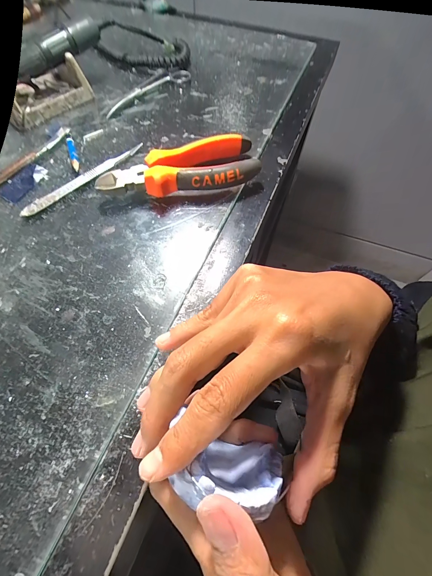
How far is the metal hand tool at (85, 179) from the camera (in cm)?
27.2
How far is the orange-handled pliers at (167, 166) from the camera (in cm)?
26.3
